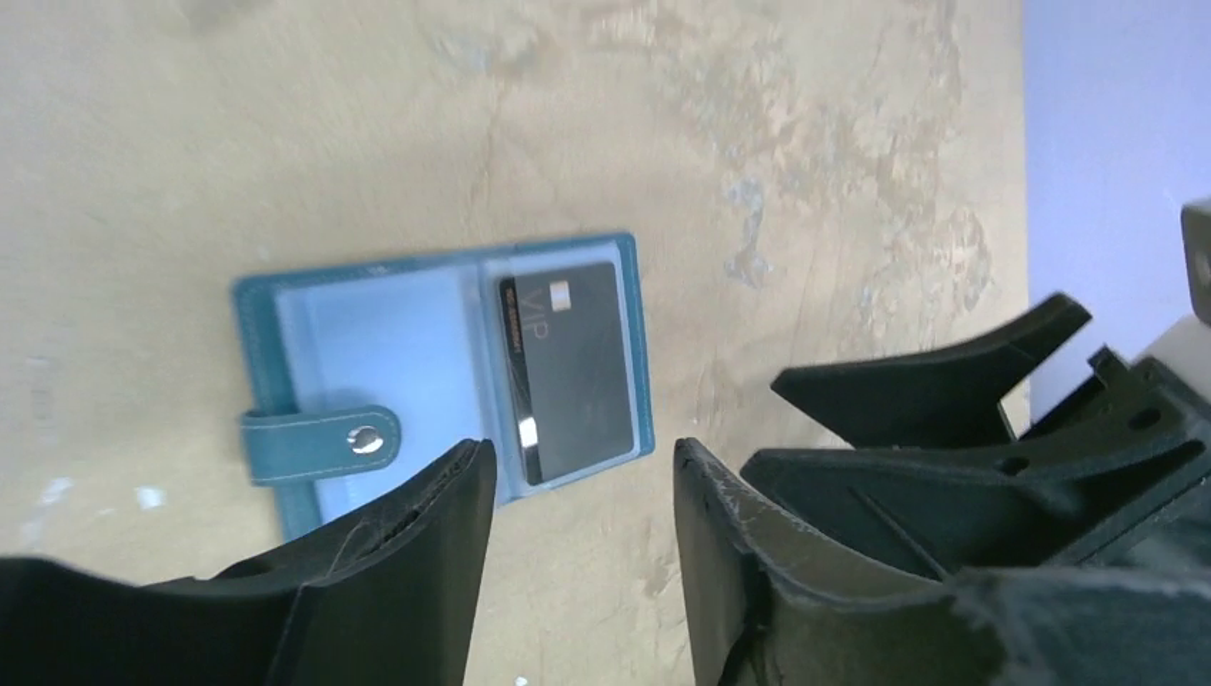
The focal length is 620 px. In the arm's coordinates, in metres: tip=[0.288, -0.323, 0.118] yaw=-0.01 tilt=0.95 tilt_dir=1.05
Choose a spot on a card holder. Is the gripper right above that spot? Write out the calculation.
Card holder: at (414, 353)
Where the gripper would land: (448, 407)
Offset right in the image ≈ -0.013 m
Offset up in the image ≈ 0.020 m
Image right, in the arm's axes = (cos(yaw), sin(yaw)) = (cos(-0.01), sin(-0.01)) = (1.000, -0.010)
Image up, in the arm's axes = (-sin(yaw), cos(yaw)) = (0.010, 1.000)
Move = offset right × image right + offset up × image up = -0.013 × (1.000, -0.010) + 0.020 × (0.010, 1.000) = (-0.013, 0.020) m
New position = tip + move = (0.288, -0.323) + (-0.013, 0.020) = (0.275, -0.303) m
Length of the move = √((-0.013)² + 0.020²) = 0.024 m
Lined up (within 0.02 m)? 0.024 ≥ 0.02, so no
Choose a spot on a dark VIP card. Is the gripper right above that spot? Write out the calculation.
Dark VIP card: at (569, 379)
Where the gripper would land: (448, 407)
Offset right in the image ≈ 0.051 m
Offset up in the image ≈ 0.008 m
Image right, in the arm's axes = (cos(yaw), sin(yaw)) = (cos(-0.01), sin(-0.01)) = (1.000, -0.010)
Image up, in the arm's axes = (-sin(yaw), cos(yaw)) = (0.010, 1.000)
Move = offset right × image right + offset up × image up = 0.051 × (1.000, -0.010) + 0.008 × (0.010, 1.000) = (0.051, 0.007) m
New position = tip + move = (0.288, -0.323) + (0.051, 0.007) = (0.339, -0.316) m
Length of the move = √(0.051² + 0.007²) = 0.051 m
Lined up (within 0.02 m)? 0.051 ≥ 0.02, so no
